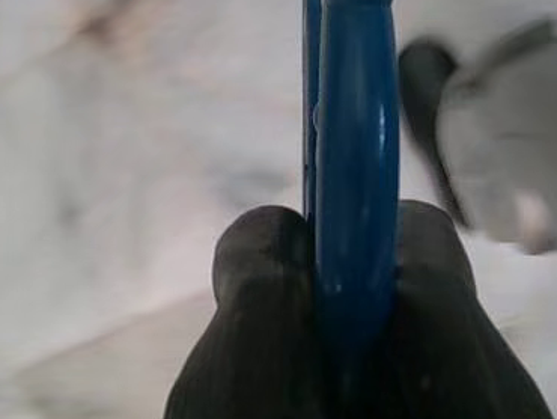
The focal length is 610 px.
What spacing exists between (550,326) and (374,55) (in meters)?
0.686

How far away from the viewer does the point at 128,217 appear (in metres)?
0.687

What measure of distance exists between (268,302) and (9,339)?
2.772 feet

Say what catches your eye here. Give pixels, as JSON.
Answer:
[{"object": "blue hanger", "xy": [356, 76]}]

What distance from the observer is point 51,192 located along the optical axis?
710 mm

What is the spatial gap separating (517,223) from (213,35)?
1.510 ft

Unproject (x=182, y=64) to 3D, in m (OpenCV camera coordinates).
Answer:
(-0.096, -0.145, 0.609)

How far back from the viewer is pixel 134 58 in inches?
24.26

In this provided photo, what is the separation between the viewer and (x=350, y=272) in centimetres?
6.7

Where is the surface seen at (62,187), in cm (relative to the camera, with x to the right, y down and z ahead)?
(-25.0, -2.5, 70.2)

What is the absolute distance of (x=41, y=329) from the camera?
0.798m

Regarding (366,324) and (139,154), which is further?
(139,154)

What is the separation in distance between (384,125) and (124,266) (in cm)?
68.6

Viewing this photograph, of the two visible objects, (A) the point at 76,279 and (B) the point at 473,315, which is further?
(A) the point at 76,279

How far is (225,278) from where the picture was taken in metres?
0.076

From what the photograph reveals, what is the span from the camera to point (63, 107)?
0.654m

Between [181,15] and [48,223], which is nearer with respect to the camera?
[181,15]

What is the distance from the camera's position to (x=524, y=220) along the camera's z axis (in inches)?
7.33
